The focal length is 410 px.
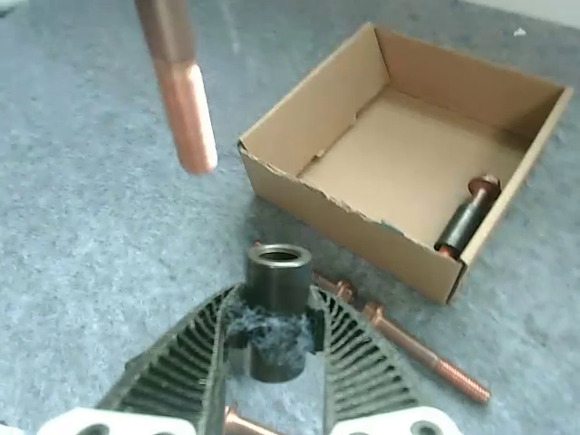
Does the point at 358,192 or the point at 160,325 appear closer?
the point at 160,325

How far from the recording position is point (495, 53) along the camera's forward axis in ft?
1.179

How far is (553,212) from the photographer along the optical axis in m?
0.261

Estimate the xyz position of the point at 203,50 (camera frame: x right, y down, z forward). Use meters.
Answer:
(-0.099, -0.171, 0.417)

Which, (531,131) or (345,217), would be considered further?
(531,131)

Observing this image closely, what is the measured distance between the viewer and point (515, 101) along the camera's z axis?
0.925ft

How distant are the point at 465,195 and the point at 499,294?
0.072 meters

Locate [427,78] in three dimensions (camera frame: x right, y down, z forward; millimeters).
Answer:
(97, -107, 314)

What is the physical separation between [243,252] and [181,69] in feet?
0.620

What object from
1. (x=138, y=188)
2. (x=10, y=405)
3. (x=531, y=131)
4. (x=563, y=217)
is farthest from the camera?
(x=138, y=188)

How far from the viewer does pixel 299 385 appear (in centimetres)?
21.8

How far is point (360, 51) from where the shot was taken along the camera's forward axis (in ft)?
1.012

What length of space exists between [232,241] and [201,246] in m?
0.021

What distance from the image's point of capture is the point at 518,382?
20.6 centimetres

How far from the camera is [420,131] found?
1.025 ft

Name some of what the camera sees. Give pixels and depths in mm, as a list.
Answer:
- black sleeve (278, 290): 106 mm

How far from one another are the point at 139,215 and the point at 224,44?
0.704ft

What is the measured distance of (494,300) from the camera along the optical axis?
0.233 m
